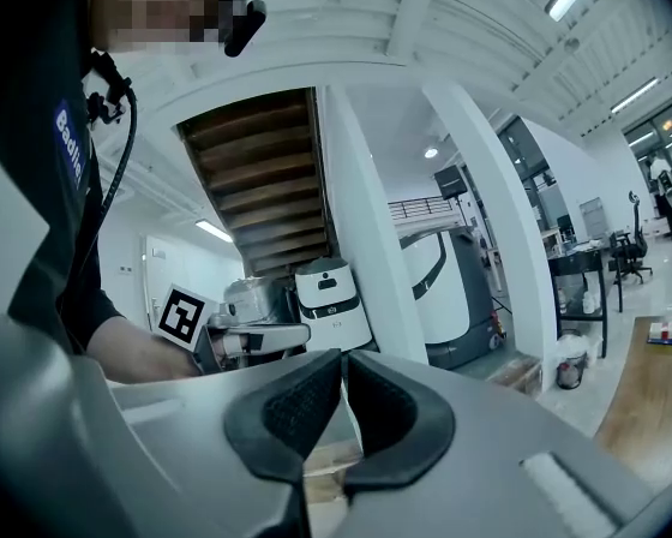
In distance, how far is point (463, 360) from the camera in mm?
1039

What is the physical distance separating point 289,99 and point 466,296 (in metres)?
2.181

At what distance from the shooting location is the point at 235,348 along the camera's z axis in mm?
191

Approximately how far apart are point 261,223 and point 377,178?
5.595 ft

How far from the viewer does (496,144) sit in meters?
0.804

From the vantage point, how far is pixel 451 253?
1.154 metres

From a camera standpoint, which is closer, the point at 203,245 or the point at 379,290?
the point at 379,290

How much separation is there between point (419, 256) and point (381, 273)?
0.370m

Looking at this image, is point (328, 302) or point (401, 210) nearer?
point (328, 302)

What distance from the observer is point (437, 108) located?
3.450ft

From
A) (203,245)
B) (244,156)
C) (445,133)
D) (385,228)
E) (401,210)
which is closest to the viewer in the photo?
(385,228)

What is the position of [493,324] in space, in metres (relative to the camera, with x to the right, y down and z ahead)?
(1.186, 0.443, 1.069)

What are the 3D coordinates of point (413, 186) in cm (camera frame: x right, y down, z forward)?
(323.8, -345.3, 676.2)

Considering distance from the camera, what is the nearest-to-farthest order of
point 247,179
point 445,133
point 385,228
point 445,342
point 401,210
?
point 385,228
point 445,342
point 247,179
point 445,133
point 401,210

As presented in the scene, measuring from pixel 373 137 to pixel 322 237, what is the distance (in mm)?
4672

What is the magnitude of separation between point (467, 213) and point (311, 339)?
7995 millimetres

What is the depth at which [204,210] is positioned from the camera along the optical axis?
92.72 inches

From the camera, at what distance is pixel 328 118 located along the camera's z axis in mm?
1389

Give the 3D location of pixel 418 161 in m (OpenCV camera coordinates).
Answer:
(3.362, -4.425, 6.300)

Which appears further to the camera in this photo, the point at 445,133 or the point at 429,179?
the point at 429,179

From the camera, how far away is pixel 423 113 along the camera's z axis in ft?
13.083

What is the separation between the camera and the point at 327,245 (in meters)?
2.609

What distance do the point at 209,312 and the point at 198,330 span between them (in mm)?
24
